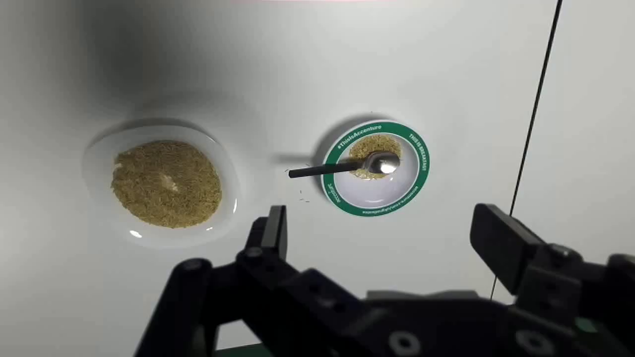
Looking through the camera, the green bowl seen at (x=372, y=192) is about 0.55 metres away.
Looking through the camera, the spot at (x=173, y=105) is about 0.47 metres away.
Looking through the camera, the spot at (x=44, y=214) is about 0.54 metres away.
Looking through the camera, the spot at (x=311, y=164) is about 0.54 metres away.
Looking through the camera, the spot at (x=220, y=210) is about 0.55 metres away.
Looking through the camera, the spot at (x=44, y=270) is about 0.59 metres away.
